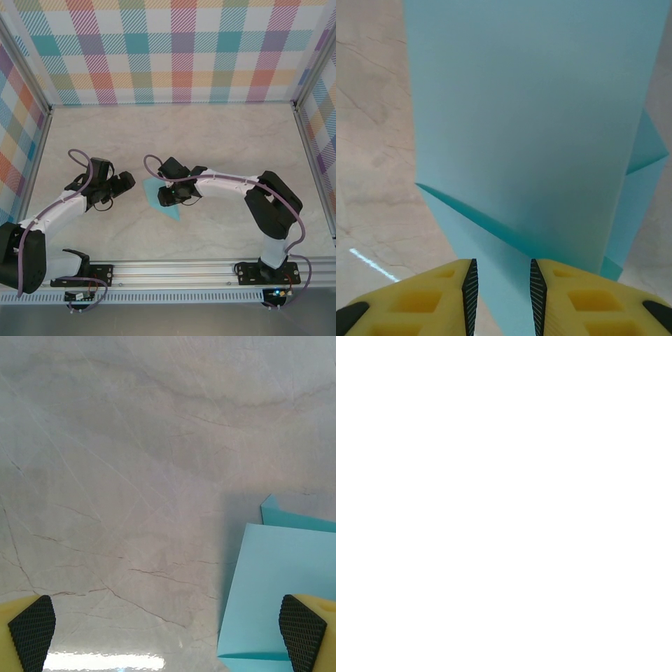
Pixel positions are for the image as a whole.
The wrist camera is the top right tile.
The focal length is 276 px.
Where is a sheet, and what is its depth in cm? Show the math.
Pixel: (530, 119)
Opposite edges: (416, 168), (662, 168)
Size in pixels = 662 - 416 = 246 px
Actual size ~ 10.9 cm
Distance from the camera = focal length * actual size / size in pixels = 276 * 10.9 / 246 = 12.2 cm
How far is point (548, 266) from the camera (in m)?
0.080
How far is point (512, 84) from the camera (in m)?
0.120
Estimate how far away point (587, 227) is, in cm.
11.9
